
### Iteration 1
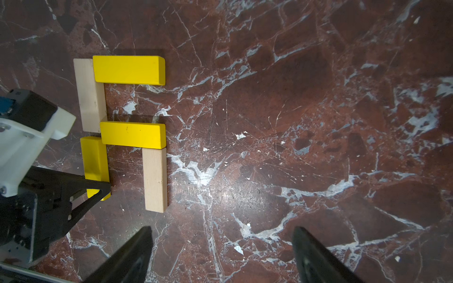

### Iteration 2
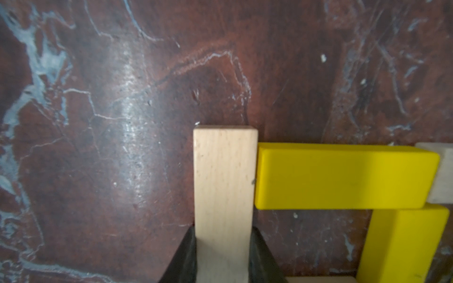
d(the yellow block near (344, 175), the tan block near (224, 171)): 0.059 meters
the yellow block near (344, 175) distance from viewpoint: 0.079 meters
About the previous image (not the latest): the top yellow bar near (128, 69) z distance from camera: 0.195 meters
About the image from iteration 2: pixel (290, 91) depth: 0.083 meters
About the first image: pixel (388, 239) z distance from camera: 0.197 meters
